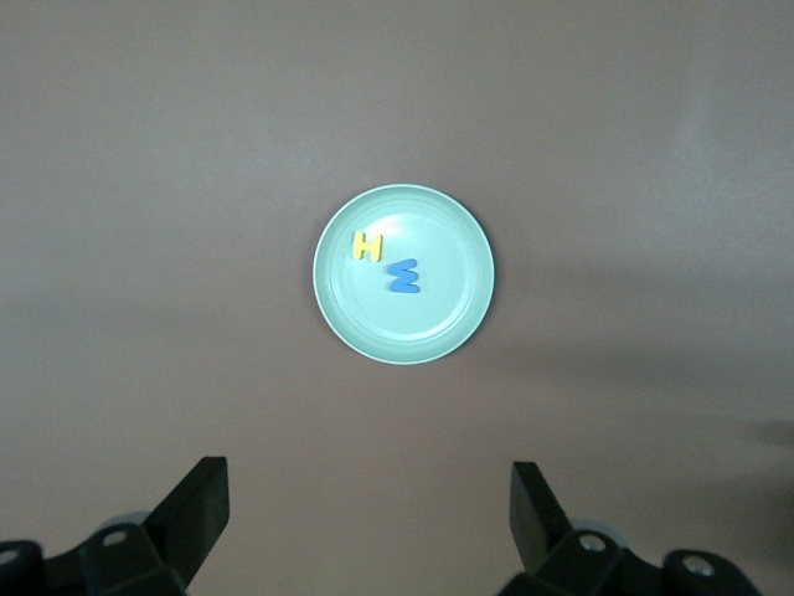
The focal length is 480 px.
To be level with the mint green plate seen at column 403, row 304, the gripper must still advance 0.39 m.
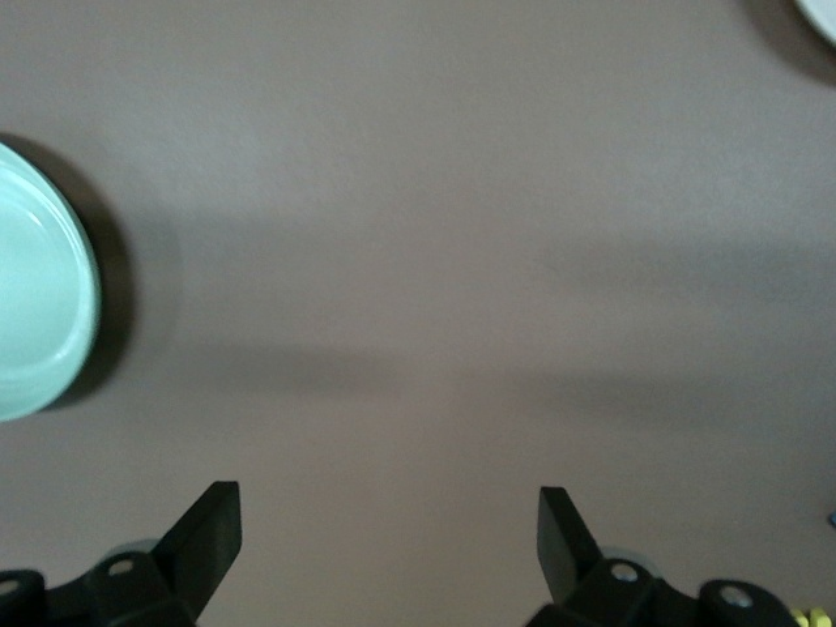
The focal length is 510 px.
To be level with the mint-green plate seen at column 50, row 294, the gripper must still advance 0.19 m.
